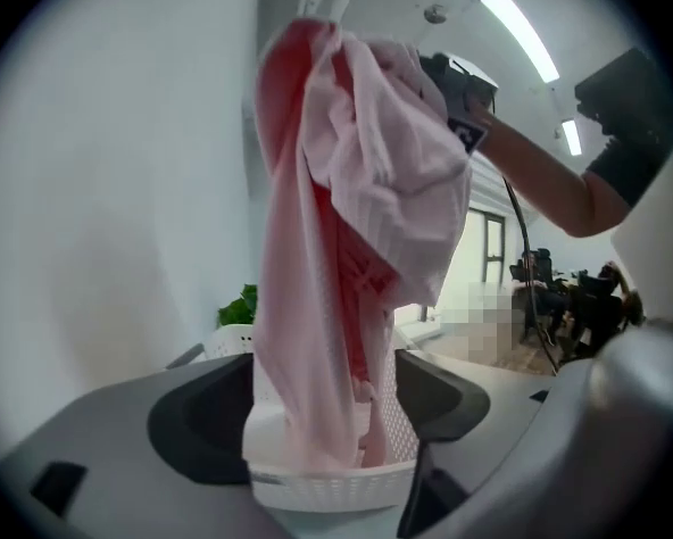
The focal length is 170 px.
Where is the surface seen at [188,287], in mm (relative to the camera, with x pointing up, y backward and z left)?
(-43, -330, 354)

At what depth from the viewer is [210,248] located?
47.8cm

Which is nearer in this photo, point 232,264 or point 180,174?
point 180,174

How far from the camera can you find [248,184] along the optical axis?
3.636 ft

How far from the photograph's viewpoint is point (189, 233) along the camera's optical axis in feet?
1.121

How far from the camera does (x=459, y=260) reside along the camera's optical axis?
2401mm

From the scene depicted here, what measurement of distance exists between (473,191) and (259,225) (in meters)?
2.836

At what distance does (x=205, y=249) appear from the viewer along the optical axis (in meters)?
0.436

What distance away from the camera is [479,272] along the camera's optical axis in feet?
8.881

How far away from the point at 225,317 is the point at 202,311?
0.107 metres

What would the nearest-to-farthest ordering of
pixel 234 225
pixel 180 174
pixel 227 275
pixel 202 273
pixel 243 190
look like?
pixel 180 174, pixel 202 273, pixel 227 275, pixel 234 225, pixel 243 190

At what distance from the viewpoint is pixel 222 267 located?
0.575 metres

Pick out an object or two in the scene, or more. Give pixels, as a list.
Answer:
- basket (329, 483)
- green plant (235, 307)

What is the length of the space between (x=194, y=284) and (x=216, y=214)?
0.982ft

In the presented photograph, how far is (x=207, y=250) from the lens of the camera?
0.450 metres

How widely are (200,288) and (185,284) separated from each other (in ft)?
0.259

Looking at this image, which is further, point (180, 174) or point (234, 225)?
point (234, 225)

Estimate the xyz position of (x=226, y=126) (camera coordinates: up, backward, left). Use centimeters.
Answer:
(60.8, -51.9, 45.9)
